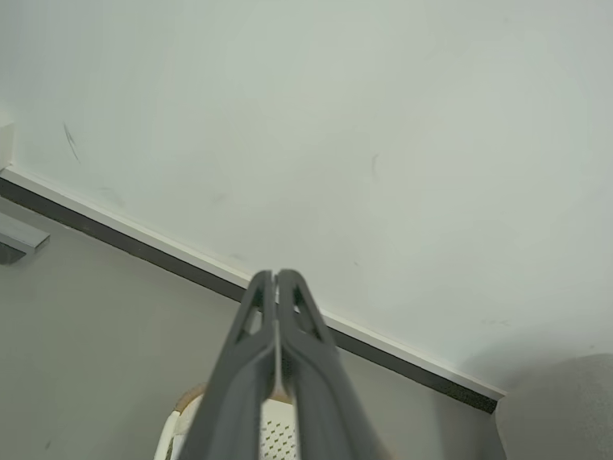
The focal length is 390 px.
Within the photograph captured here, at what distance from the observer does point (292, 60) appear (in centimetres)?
56.4

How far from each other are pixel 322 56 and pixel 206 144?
0.222 metres

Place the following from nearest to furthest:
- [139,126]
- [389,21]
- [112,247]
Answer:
[389,21], [139,126], [112,247]

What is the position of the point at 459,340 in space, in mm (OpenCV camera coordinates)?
(306, 223, 804)

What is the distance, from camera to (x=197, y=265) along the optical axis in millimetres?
744

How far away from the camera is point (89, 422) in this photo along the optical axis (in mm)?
477

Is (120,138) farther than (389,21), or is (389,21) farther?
(120,138)

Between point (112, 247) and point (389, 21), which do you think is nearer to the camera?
point (389, 21)

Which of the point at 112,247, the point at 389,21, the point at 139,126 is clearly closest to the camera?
the point at 389,21

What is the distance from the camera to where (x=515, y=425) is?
66.9cm

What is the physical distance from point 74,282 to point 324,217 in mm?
446

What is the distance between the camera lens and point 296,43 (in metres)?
0.553

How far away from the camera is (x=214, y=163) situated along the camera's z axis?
647 millimetres

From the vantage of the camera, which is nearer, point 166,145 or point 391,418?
point 166,145

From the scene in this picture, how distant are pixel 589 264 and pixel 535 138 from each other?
25.9cm

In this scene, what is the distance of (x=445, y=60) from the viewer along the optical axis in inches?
21.84

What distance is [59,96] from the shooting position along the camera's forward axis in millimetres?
604

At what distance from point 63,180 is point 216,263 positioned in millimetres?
321

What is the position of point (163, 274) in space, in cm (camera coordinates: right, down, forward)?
(-28.3, 8.8, 74.7)

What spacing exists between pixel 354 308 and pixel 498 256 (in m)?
0.270

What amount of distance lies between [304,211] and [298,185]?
0.048 m

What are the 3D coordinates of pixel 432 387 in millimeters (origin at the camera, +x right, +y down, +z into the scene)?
(274, 346, 863)

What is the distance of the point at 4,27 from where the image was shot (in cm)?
55.7
